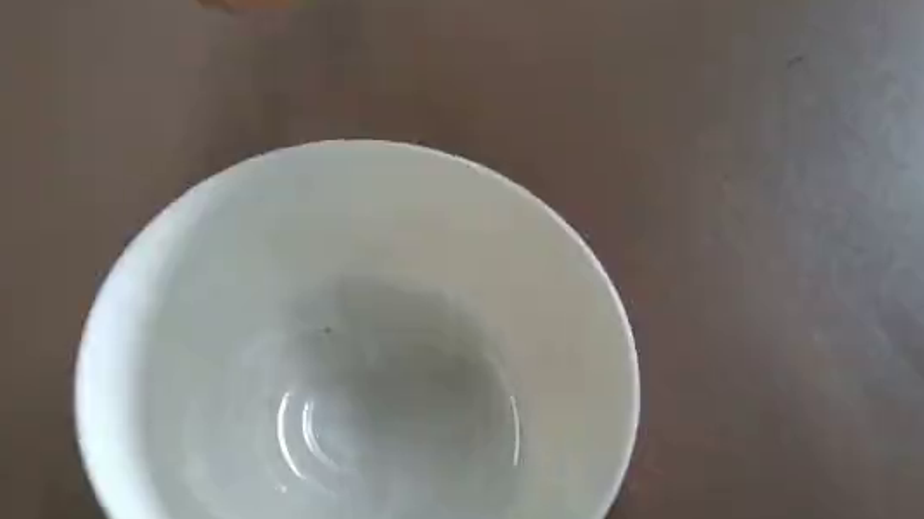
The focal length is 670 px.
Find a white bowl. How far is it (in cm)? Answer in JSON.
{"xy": [359, 369], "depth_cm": 18.9}
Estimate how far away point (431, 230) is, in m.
0.185
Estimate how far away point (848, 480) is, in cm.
18.5
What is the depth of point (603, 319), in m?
0.160
